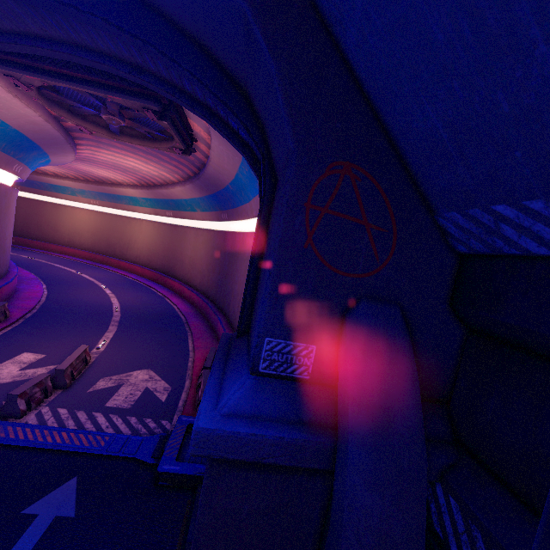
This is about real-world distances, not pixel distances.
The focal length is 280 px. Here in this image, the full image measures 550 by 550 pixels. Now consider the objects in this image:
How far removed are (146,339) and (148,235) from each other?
24114 mm

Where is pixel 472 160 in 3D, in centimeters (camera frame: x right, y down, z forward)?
(246, -143, 343)

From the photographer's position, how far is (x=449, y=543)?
4.05m

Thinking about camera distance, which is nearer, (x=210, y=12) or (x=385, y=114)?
(x=385, y=114)

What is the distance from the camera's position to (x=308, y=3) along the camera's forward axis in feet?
13.7

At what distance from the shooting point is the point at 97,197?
133 feet

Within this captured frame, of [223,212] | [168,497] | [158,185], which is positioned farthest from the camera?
[158,185]

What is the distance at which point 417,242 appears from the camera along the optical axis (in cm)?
473

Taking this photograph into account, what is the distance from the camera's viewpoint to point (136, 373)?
508 inches

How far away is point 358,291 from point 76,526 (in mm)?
8039

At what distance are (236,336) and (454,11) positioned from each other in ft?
22.2

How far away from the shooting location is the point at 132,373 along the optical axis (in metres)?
12.9

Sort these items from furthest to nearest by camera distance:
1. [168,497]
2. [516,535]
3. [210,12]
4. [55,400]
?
[55,400]
[168,497]
[210,12]
[516,535]

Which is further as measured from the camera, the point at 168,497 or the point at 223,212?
the point at 223,212

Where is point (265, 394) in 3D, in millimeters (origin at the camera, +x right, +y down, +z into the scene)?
(-150, 1987, 4559)

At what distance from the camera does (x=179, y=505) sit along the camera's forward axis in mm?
7035

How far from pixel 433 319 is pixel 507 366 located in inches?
46.4

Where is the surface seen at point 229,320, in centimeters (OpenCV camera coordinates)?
(-318, 318, 1905)

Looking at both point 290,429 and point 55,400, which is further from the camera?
point 55,400

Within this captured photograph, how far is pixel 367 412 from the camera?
3830mm

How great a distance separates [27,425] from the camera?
28.0 feet

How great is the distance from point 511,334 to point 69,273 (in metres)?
38.0

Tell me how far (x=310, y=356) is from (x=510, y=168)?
3.70 meters
